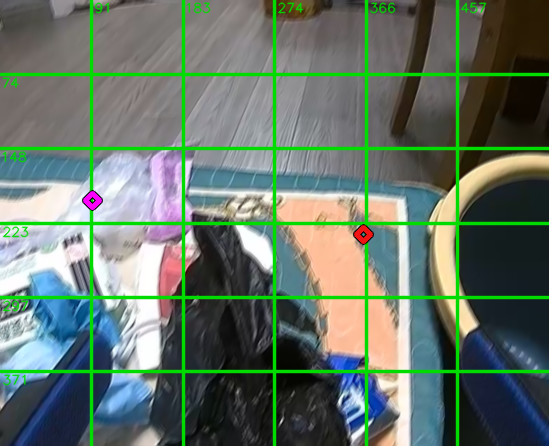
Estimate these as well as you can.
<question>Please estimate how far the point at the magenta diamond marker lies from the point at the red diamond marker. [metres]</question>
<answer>0.213 m</answer>
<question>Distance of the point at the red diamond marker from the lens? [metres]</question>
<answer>0.329 m</answer>
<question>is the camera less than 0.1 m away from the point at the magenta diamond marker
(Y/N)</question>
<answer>N</answer>
